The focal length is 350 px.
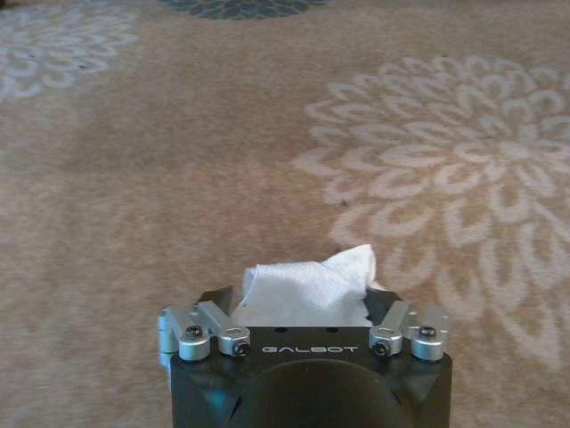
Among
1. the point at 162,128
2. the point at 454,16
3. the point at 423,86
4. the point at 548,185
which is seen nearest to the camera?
the point at 548,185

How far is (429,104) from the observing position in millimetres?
427

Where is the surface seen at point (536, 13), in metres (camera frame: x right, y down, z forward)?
(0.453, -0.357, 0.608)

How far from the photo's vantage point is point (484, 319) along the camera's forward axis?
0.805 feet

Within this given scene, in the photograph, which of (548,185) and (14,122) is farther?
(14,122)

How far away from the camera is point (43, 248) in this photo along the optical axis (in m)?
0.290

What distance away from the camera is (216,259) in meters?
0.282

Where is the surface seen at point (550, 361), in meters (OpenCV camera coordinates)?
(0.178, 0.095, 0.226)

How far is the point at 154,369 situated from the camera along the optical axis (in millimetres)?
224

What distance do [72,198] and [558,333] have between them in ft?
1.345

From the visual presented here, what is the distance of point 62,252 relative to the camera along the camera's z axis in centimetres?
28.7

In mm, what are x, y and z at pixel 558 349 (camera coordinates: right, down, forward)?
(187, 89, 231)

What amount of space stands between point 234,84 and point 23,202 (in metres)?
0.281

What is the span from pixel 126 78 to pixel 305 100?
0.812ft

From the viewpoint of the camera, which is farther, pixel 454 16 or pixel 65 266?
pixel 454 16

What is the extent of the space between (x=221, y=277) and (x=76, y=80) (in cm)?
38.8

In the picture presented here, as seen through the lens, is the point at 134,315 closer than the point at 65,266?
Yes

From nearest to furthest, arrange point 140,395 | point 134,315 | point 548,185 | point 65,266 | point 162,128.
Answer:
1. point 140,395
2. point 134,315
3. point 65,266
4. point 548,185
5. point 162,128

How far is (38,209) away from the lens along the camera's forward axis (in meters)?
0.319

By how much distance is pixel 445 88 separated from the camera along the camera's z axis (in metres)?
0.450

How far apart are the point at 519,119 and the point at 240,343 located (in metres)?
0.431

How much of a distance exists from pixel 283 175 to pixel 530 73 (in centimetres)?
39.4

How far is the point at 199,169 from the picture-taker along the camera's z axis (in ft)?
1.157
